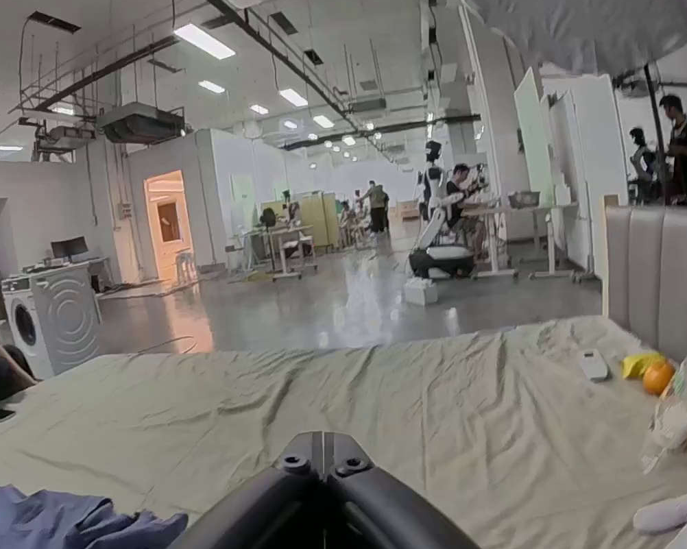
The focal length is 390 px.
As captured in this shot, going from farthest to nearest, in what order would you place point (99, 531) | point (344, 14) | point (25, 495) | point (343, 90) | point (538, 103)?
1. point (343, 90)
2. point (344, 14)
3. point (538, 103)
4. point (25, 495)
5. point (99, 531)

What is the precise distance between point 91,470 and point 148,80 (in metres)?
8.55

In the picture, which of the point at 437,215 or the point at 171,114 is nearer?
the point at 437,215

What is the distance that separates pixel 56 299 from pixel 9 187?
5.49m

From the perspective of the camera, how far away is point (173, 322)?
13.906ft

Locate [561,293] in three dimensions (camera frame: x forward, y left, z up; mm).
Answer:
(3023, -1882, -161)

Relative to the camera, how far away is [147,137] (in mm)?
6830

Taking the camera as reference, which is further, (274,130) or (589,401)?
(274,130)

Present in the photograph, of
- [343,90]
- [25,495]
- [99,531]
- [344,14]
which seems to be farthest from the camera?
[343,90]

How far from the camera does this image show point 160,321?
4.33 meters

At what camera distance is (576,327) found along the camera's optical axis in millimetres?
1052

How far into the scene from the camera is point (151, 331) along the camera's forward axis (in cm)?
389.3

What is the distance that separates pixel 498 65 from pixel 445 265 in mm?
3690

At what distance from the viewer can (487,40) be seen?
17.354ft

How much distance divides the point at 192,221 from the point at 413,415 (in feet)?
24.62

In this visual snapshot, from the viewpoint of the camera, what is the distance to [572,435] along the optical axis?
58.4 cm

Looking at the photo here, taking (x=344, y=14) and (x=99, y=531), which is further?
(x=344, y=14)

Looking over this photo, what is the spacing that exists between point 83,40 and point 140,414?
8.22 meters

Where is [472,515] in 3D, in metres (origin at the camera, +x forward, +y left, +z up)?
(0.469, -0.187, -0.342)

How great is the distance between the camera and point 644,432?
1.704 ft

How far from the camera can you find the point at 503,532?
0.42 metres

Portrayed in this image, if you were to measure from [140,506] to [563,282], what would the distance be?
376.9 centimetres

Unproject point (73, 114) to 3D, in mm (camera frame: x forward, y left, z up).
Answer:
(6319, 5553, 3336)
